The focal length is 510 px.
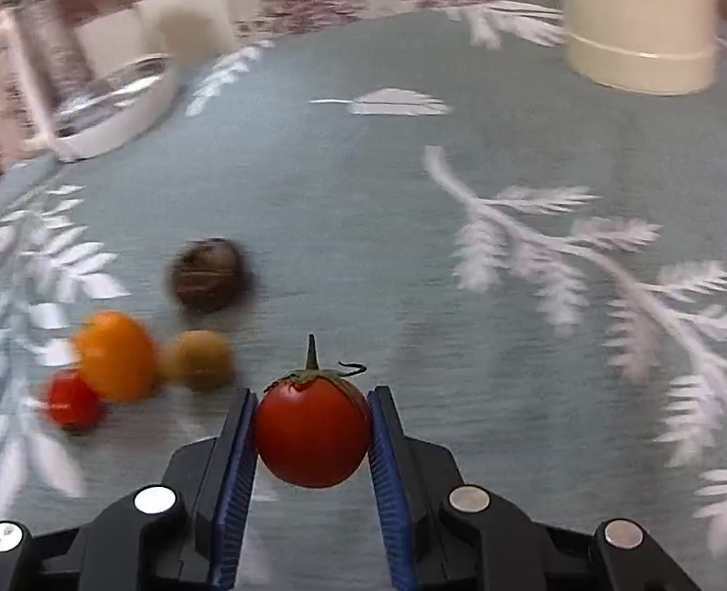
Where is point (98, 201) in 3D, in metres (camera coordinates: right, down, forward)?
(-0.198, -0.070, 0.345)

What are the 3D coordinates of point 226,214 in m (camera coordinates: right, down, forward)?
(-0.079, -0.047, 0.287)

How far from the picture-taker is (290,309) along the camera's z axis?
22.5 cm

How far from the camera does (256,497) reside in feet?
0.538

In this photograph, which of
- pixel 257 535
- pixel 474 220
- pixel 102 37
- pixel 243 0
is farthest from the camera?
pixel 243 0

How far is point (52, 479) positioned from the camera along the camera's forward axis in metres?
0.182

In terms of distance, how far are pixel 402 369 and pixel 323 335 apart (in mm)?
39

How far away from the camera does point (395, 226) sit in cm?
24.3

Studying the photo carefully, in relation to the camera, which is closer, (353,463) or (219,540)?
(219,540)

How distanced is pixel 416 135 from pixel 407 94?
6.0cm

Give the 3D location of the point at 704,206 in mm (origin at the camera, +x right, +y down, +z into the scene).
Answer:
(167, -40, 206)

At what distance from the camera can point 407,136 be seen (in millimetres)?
296

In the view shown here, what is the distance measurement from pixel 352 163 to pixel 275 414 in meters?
0.210

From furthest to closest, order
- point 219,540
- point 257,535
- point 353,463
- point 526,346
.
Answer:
point 526,346, point 257,535, point 353,463, point 219,540

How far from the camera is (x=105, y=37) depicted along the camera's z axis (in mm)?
391

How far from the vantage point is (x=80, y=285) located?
10.91 inches

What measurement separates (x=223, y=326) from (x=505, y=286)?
0.125 m

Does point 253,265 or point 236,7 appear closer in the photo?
point 253,265

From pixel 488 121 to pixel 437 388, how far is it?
181 millimetres

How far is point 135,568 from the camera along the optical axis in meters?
0.058

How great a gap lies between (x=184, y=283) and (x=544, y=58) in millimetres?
309

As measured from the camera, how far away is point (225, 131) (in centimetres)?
36.8

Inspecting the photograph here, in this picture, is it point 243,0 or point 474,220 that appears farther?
point 243,0
